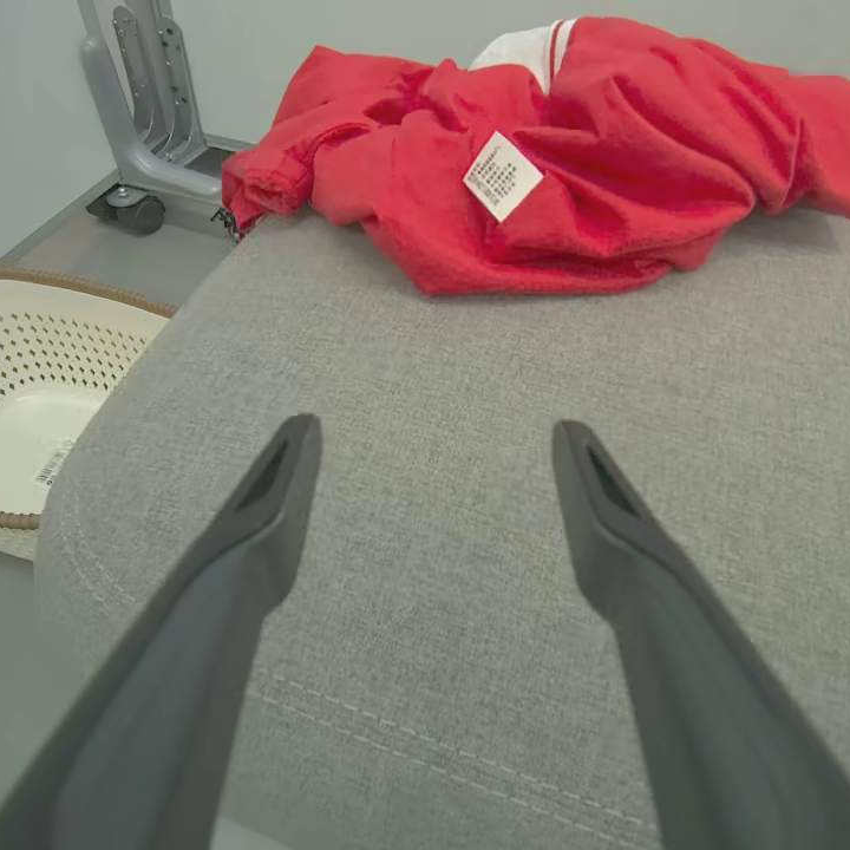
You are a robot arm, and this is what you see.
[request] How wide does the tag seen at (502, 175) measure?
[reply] 2.7 centimetres
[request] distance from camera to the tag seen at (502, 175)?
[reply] 23.8 centimetres
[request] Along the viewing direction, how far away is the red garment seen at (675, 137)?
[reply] 22.8 centimetres
